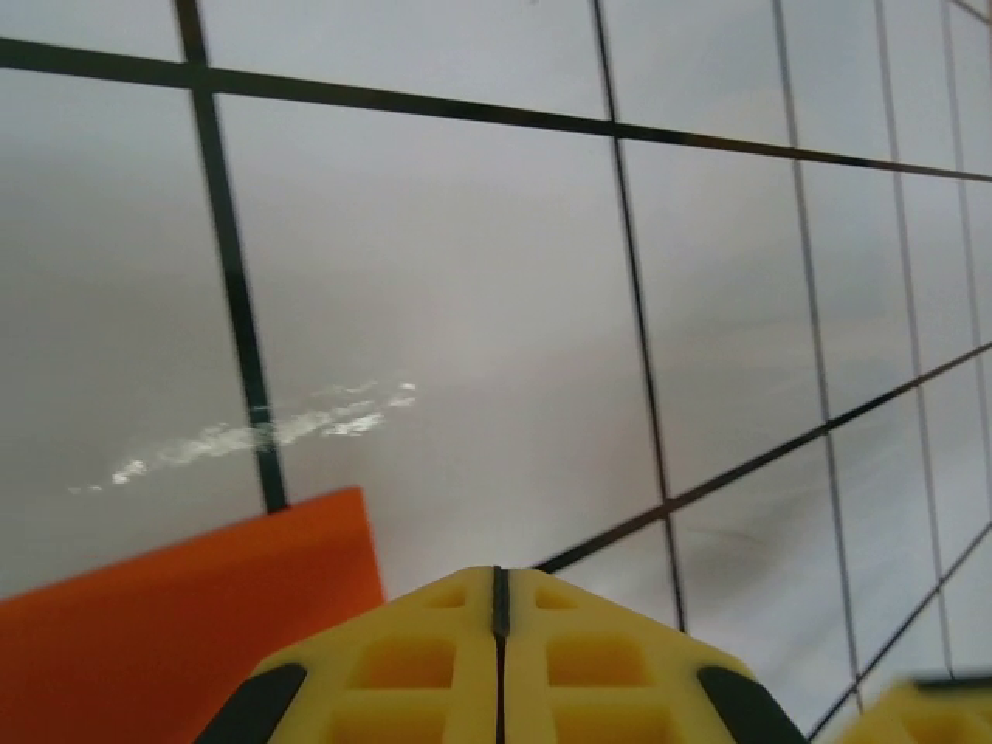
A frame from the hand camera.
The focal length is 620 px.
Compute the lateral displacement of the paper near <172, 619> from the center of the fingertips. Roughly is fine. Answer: left: 0.05 metres
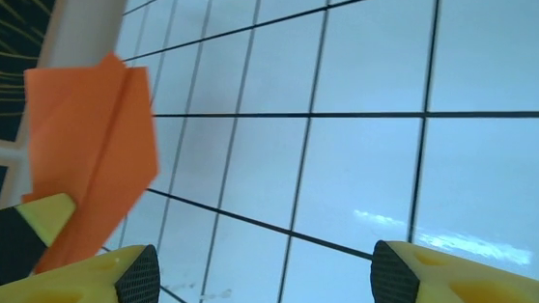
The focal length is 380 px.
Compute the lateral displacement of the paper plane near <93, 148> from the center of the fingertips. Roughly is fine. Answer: left: 0.13 metres
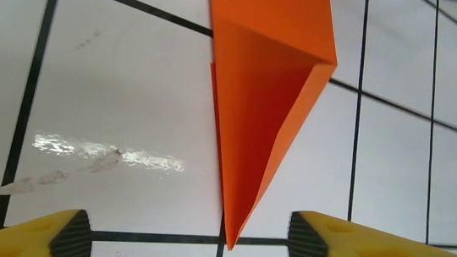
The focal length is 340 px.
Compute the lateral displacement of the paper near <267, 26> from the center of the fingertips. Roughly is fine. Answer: right: 0.04 metres
